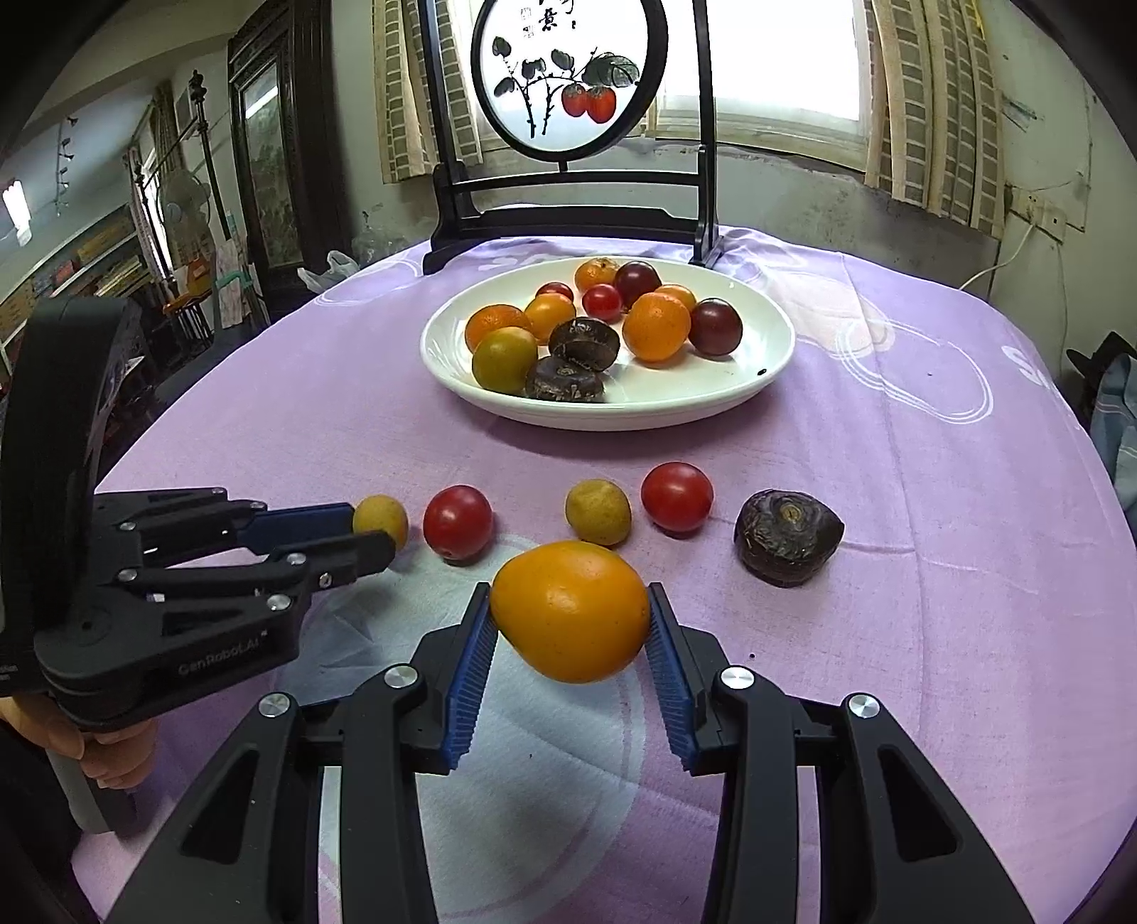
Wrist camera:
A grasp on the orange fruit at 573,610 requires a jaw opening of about 3.5cm.
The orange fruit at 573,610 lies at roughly 9.6cm from the camera.
